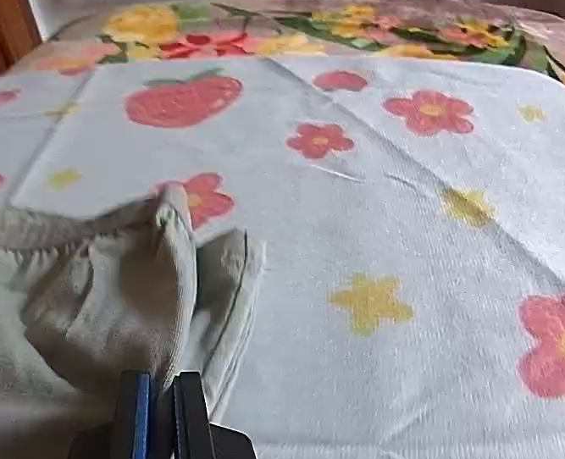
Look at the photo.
### is the surface at <136, 12> behind the surface at <339, 135> depth-wise
yep

### The surface at <360, 212> or the surface at <107, 58>, farther from camera?
the surface at <107, 58>

### Camera-to-surface at <357, 124> range? Use mm. A rough figure will do. Spell it out.
two hundred ninety-nine millimetres

### Compute the depth of the surface at <22, 61> in camera coordinates. Use mm. A rough figure will do. Spell it out.
one thousand one hundred seventy-five millimetres

### Distance of the surface at <69, 187> from the lens? Use mm. A rough figure will do. Spell it out.
two hundred seventy-two millimetres

### I'm wondering how far the surface at <69, 187> is from the surface at <136, 12>. Use mm. A rough figure will do. Spell it out.
one thousand two hundred millimetres

### what's the real distance the surface at <360, 212> to the surface at <22, 61>
Use mm. A rough figure will do. Spell it out.
one thousand two hundred thirty millimetres

